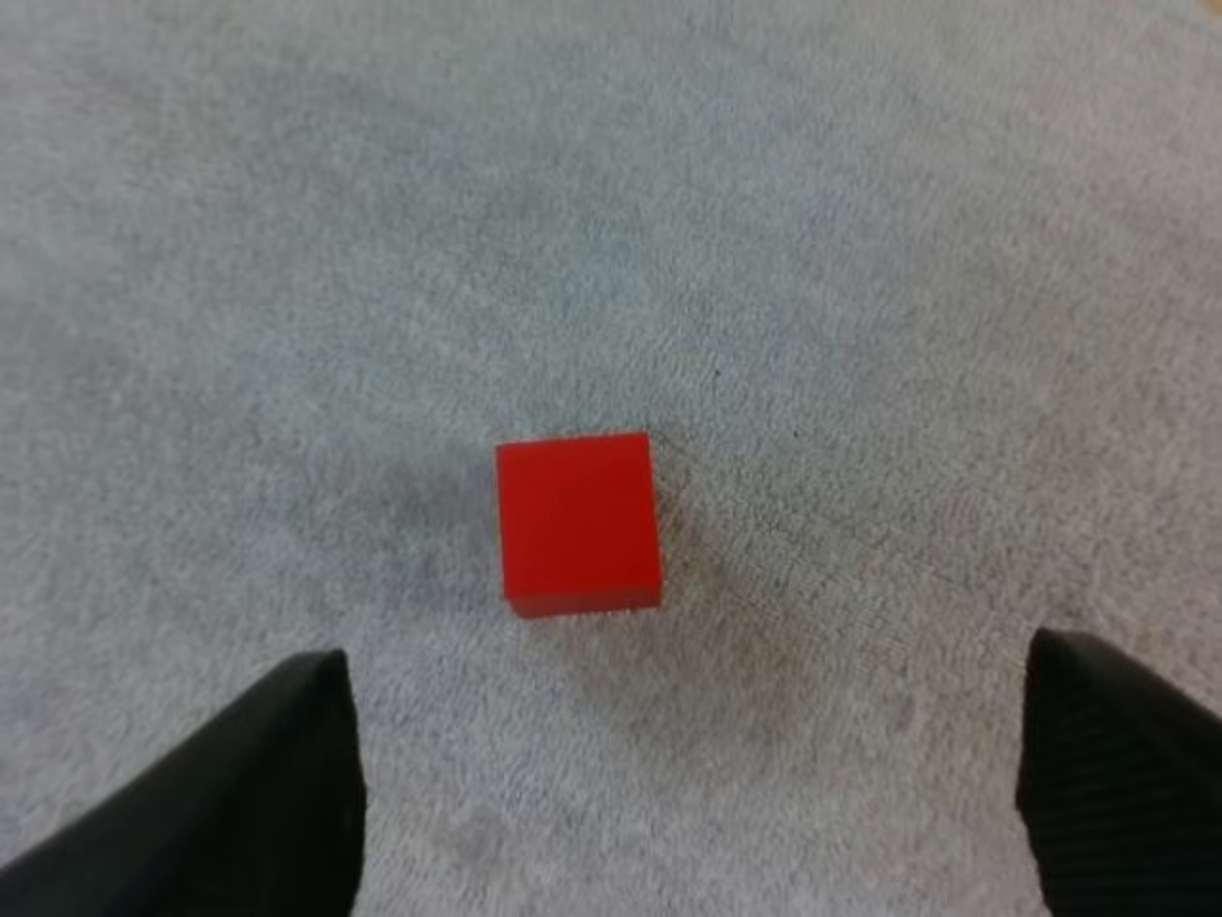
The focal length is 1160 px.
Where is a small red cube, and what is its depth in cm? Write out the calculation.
Location: (579, 516)
Opposite edges: (501, 532), (655, 518)
Size in pixels = sqrt((655 - 501)^2 + (532 - 518)^2) = 155 px
Real size: about 3.8 cm
Depth = focal length * real size / size in pixels = 1160 * 3.8 / 155 = 28.4 cm
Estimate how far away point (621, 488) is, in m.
0.29
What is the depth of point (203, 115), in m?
0.36
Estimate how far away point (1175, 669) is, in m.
0.31
